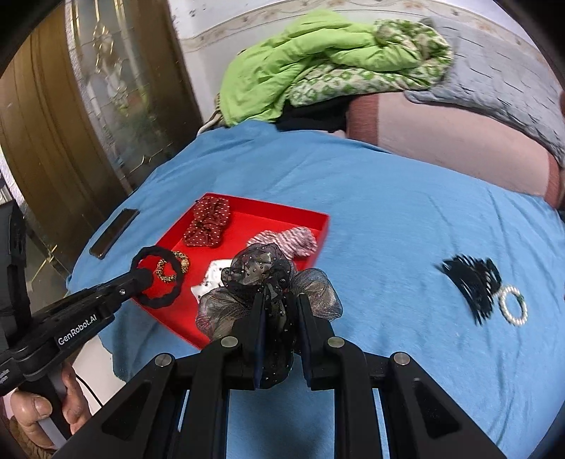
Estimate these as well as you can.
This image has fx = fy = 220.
**Question:** How far does the camera sit from point (174, 128)? Answer in a sentence.
**Answer:** In this image, the depth of point (174, 128) is roughly 938 millimeters.

**Question:** More than 300 millimeters between the camera and point (143, 269)? Write 1 for yes and 0 for no.
**Answer:** 0

**Question:** Tell me the distance from the viewpoint to point (208, 353). Answer in a sentence.
**Answer:** Measured from the camera, point (208, 353) is 69 millimeters away.

